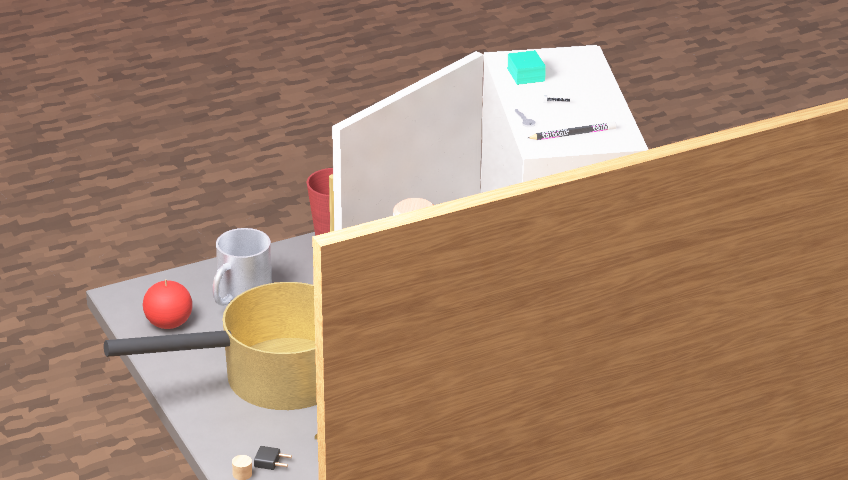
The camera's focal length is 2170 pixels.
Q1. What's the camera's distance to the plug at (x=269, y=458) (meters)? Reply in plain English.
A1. The plug at (x=269, y=458) lies at roughly 2.80 m from the camera.

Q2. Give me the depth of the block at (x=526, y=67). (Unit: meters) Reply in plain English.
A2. In this image, the depth of the block at (x=526, y=67) is roughly 3.02 m.

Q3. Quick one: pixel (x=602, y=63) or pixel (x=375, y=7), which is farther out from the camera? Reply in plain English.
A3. For pixel (x=375, y=7) versus pixel (x=602, y=63), the deeper object is pixel (x=375, y=7).

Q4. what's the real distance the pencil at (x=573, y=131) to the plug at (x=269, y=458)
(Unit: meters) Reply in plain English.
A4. Going straight from the pencil at (x=573, y=131) to the plug at (x=269, y=458) covers 0.60 m.

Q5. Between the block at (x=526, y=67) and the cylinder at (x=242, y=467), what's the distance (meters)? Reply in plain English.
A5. Measured in 3D, the distance from the block at (x=526, y=67) to the cylinder at (x=242, y=467) is 0.69 m.

